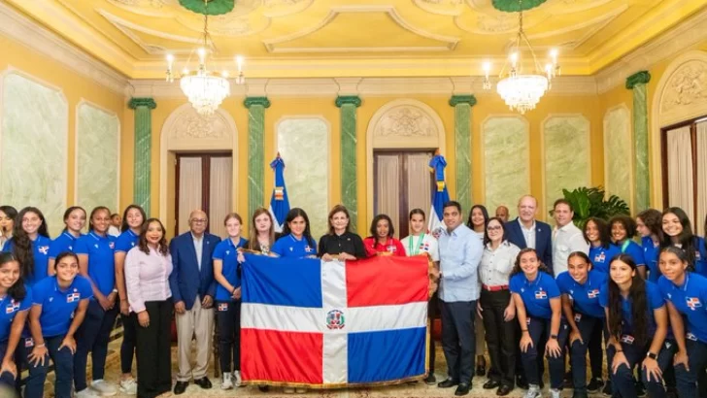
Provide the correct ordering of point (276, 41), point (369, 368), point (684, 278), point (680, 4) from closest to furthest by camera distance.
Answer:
1. point (684, 278)
2. point (369, 368)
3. point (680, 4)
4. point (276, 41)

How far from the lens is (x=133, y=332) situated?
13.5 ft

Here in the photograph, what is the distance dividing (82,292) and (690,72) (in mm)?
6380

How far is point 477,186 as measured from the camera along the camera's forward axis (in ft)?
24.8

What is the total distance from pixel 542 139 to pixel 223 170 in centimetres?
496

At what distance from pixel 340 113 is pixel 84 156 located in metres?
3.57

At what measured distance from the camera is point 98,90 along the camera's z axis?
22.3 ft

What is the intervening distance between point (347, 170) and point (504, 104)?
2.61 metres

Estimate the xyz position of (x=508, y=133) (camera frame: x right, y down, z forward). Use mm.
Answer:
(2372, -1004, 7598)

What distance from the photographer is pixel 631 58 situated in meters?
6.45

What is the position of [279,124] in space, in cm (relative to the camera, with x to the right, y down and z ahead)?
(-114, -114, 761)

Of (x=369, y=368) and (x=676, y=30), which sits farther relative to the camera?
(x=676, y=30)

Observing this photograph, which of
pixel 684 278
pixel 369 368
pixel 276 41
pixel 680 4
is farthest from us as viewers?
pixel 276 41

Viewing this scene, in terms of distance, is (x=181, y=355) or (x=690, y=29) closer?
(x=181, y=355)

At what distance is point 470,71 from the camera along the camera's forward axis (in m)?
7.39

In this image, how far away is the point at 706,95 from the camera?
17.4ft

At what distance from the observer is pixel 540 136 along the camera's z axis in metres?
7.58

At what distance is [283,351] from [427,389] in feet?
4.03

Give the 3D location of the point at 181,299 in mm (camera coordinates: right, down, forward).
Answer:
(-1397, 814, 4020)

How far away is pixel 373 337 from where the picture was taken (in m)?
3.94

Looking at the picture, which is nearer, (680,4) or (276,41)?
(680,4)

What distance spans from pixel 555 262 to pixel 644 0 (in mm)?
3165

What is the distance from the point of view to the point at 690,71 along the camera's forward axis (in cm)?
551
